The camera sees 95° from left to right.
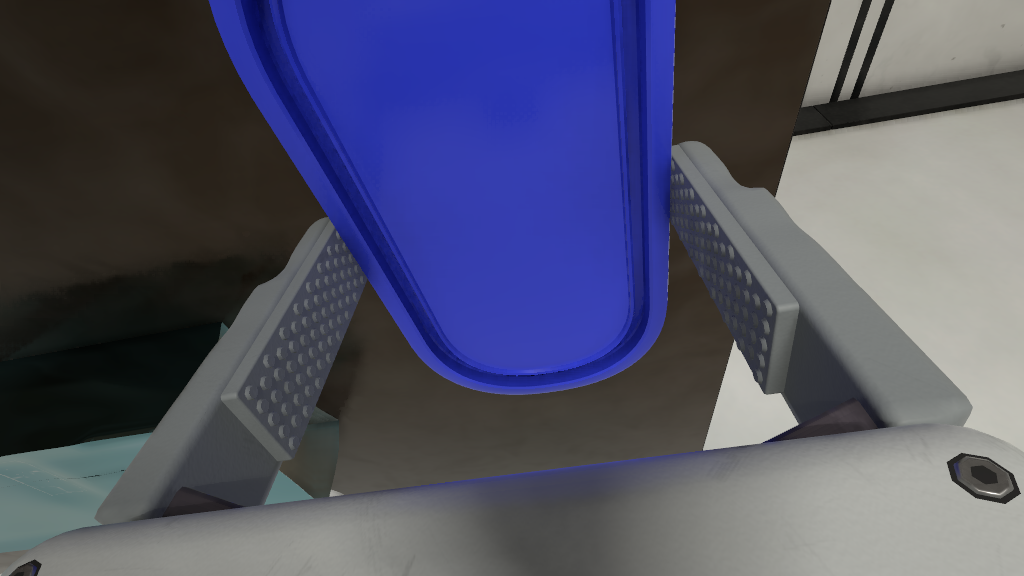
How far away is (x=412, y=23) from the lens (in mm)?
101

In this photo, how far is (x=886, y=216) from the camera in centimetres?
75.5

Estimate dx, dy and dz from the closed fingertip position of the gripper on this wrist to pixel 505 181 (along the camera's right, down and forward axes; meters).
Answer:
(0.000, -0.006, -0.013)

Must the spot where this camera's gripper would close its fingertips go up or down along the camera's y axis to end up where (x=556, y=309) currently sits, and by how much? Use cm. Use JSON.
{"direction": "down", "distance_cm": 3.1}

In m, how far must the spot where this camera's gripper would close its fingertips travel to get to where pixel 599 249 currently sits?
0.033

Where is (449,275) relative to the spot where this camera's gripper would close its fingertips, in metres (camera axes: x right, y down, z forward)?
(-0.019, 0.019, 0.012)

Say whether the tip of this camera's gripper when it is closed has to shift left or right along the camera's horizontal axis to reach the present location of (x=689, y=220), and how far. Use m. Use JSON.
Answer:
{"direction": "right", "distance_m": 0.046}

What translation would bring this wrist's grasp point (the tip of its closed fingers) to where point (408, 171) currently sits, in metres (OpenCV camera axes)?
(-0.026, -0.008, -0.017)

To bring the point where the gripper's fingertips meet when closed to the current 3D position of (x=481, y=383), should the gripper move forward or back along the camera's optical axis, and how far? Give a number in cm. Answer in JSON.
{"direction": "forward", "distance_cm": 5.3}

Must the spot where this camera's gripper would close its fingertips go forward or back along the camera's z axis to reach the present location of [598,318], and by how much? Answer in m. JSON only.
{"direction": "forward", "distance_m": 0.031}

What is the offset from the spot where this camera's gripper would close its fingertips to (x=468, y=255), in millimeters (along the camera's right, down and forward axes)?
(-12, 13, 6)

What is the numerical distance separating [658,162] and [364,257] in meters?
0.088

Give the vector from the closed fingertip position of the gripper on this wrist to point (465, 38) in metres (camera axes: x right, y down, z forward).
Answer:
(-0.008, -0.032, -0.041)

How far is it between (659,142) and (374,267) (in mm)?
90

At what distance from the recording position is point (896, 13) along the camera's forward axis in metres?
0.861

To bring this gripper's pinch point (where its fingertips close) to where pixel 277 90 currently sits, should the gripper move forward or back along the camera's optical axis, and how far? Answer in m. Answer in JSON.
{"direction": "back", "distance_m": 0.037}

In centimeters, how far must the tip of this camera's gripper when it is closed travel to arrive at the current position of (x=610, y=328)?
6.6

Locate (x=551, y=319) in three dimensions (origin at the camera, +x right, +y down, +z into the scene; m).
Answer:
(0.015, 0.012, 0.175)

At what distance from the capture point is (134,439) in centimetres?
22.0

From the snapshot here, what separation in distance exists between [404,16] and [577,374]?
0.145 meters
